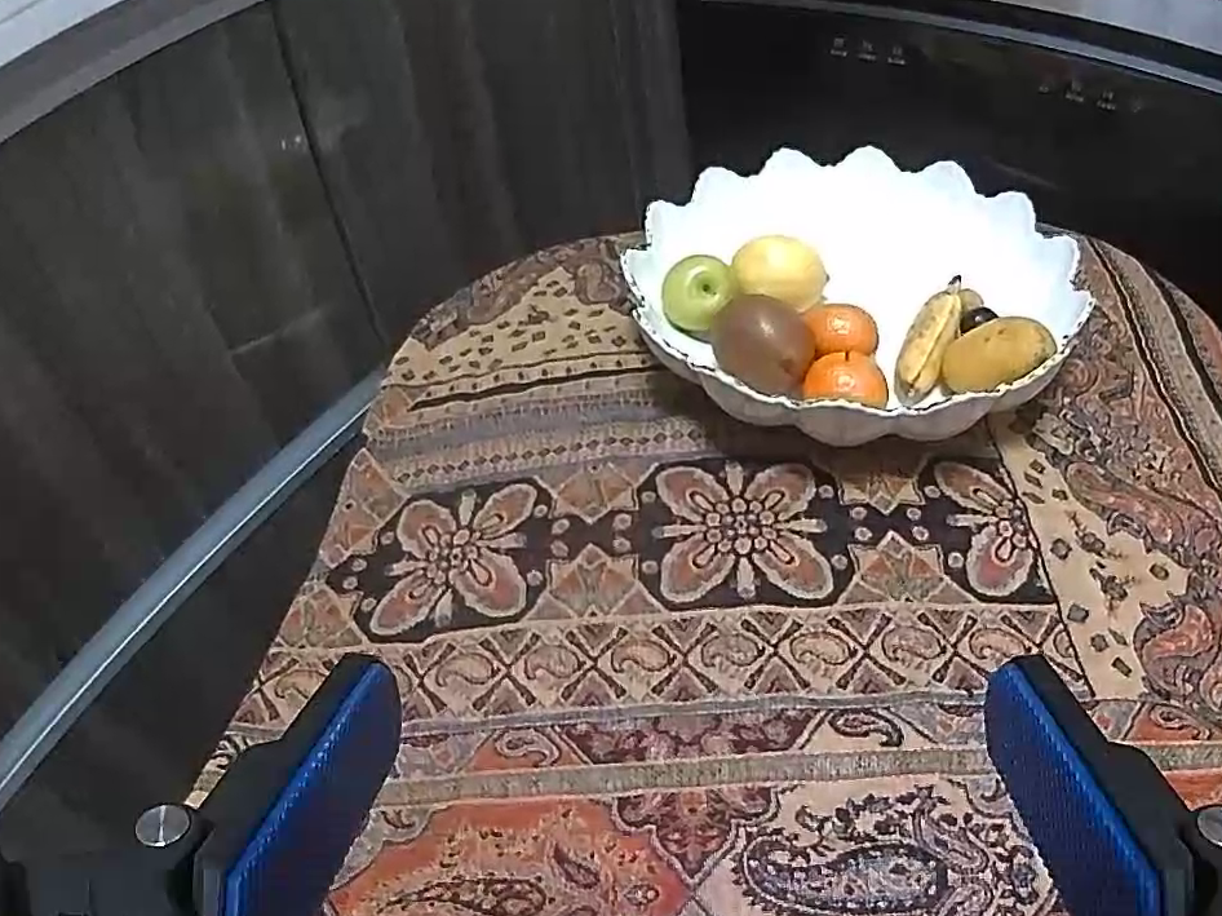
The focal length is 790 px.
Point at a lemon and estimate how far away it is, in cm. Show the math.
Pixel: (780, 269)
Opposite edges: (733, 257), (825, 281)
Span in the image = √((825 - 733)² + (281 - 257)²) = 95 px
Real span ≈ 6.0 cm
Depth = focal length × real span / span in the image = 790 × 6.0 / 95 = 49.9 cm
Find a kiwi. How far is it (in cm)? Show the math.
Pixel: (764, 344)
Opposite edges: (714, 324), (810, 363)
Span in the image = √((810 - 714)² + (363 - 324)²) = 104 px
Real span ≈ 5.7 cm
Depth = focal length × real span / span in the image = 790 × 5.7 / 104 = 43.3 cm
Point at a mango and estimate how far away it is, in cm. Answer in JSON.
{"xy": [1000, 353], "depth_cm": 40.1}
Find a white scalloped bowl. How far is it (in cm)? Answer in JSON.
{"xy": [974, 228], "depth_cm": 51.6}
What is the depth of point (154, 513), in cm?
45.3
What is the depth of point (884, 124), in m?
0.676
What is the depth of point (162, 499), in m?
0.455
